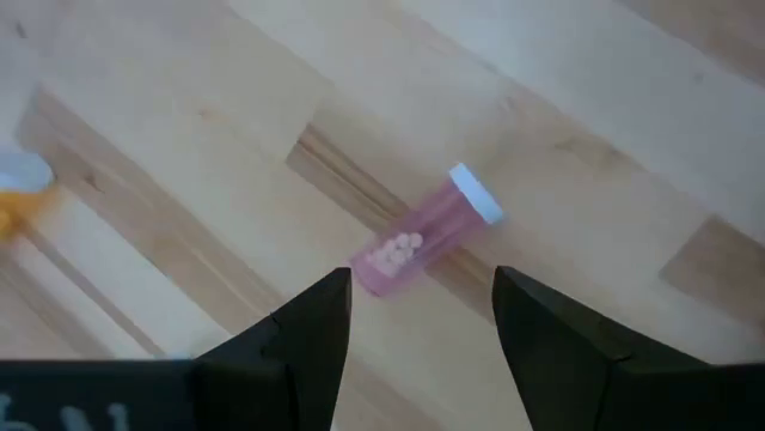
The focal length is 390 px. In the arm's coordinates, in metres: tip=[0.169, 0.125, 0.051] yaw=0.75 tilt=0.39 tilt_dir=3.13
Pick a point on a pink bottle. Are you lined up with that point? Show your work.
Pink bottle: pixel (426, 244)
Where the gripper would land: (453, 247)
Offset right in the image: about -0.012 m
Offset up in the image: about 0.000 m
Image right, in the arm's axes = (cos(yaw), sin(yaw)) = (cos(0.75), sin(0.75)) = (0.732, 0.682)
Image up, in the arm's axes = (-sin(yaw), cos(yaw)) = (-0.682, 0.732)
Move = offset right * image right + offset up * image up = -0.012 * (0.732, 0.682) + 0.000 * (-0.682, 0.732) = (-0.009, -0.008) m
New position = tip + move = (0.169, 0.125) + (-0.009, -0.008) = (0.160, 0.117) m
Distance to move = sqrt((-0.009)^2 + (-0.008)^2) = 0.012 m
Lined up (within 0.02 m)? 0.012 < 0.02, so yes
